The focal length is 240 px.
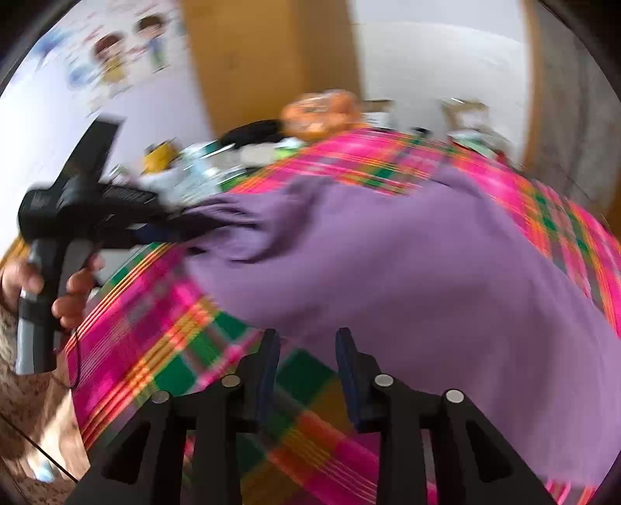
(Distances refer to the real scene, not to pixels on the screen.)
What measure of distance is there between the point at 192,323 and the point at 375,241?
16.8 centimetres

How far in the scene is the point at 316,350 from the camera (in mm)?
155

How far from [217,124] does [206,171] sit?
922 millimetres

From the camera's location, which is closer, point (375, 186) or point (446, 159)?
point (375, 186)

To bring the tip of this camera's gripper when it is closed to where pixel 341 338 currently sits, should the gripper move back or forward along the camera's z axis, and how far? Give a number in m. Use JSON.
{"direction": "back", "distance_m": 0.023}

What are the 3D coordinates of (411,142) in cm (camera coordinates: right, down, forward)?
(21.6, -27.2, 40.9)

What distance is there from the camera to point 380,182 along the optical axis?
0.970 feet

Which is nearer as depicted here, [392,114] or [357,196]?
[357,196]

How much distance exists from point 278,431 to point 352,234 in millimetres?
154

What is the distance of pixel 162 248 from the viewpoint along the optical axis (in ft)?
0.903

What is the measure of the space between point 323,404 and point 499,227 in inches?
8.00

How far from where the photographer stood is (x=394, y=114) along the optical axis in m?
1.079

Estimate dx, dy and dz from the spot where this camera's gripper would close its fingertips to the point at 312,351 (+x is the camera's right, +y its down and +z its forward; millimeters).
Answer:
(2, 16, 27)

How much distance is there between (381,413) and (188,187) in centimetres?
88.0

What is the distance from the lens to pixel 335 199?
9.49 inches

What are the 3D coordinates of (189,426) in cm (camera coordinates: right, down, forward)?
(-4.1, 5.3, 6.3)

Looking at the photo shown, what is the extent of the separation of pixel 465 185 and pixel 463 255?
0.069 meters

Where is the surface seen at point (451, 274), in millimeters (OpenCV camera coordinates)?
(108, 1, 156)

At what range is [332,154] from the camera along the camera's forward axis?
38.8 centimetres

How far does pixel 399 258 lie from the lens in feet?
0.560

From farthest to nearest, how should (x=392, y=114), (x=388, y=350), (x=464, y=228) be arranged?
(x=392, y=114) > (x=464, y=228) > (x=388, y=350)

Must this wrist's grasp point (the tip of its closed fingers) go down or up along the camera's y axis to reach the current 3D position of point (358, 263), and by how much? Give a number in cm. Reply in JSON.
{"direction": "up", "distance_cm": 4.4}

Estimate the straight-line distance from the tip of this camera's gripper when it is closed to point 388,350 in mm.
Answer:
51

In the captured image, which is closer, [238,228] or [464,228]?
[464,228]

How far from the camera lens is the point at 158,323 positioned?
0.192 m

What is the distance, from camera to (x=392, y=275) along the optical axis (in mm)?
166

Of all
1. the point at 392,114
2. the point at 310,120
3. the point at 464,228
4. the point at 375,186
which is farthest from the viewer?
the point at 392,114
